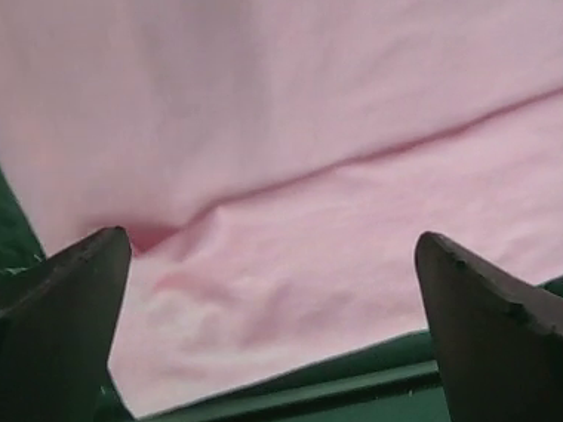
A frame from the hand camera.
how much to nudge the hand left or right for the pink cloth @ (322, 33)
Lining my fingers up with the pink cloth @ (322, 33) takes a sideways move of 20 millimeters to the right.
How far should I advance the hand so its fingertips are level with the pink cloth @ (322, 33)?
To be level with the pink cloth @ (322, 33), the gripper must still advance 128 millimeters.
